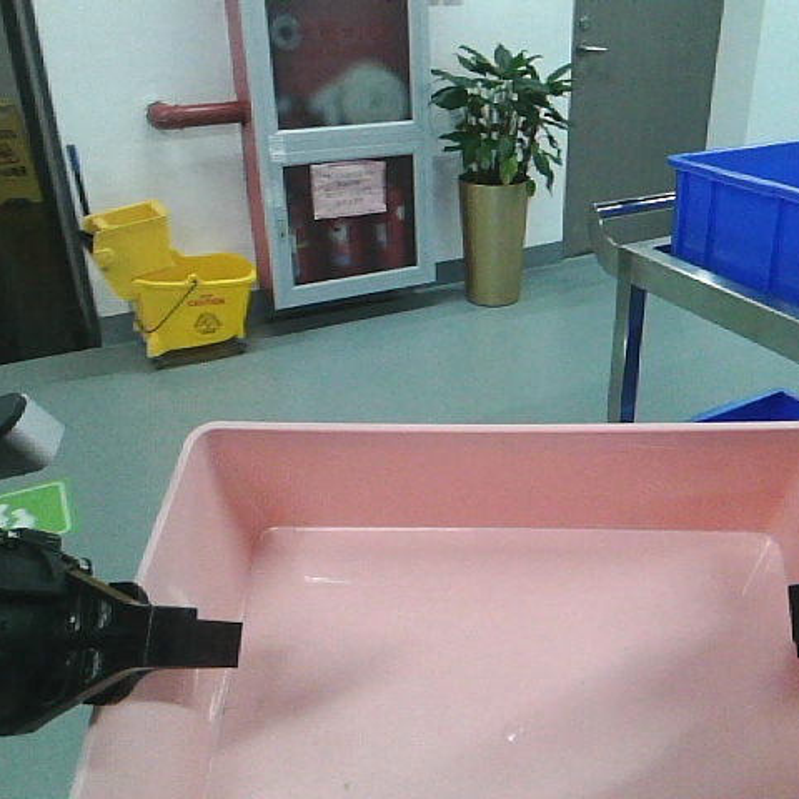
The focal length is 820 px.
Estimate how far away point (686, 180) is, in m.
1.342
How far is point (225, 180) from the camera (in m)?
3.197
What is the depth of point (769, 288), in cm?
124.5
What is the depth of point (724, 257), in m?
1.327
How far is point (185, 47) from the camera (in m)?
2.965
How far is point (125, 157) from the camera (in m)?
3.028
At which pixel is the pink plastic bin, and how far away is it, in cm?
(421, 610), 44.8 cm
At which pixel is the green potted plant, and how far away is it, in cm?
(505, 138), 328.3 cm
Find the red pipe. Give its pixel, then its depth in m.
(163, 115), 3.018 m
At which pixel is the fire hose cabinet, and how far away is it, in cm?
(347, 125), 311.7 cm
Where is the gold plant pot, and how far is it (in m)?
(493, 215), 3.319 m
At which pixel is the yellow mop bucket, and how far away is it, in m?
(187, 307), 3.054 m
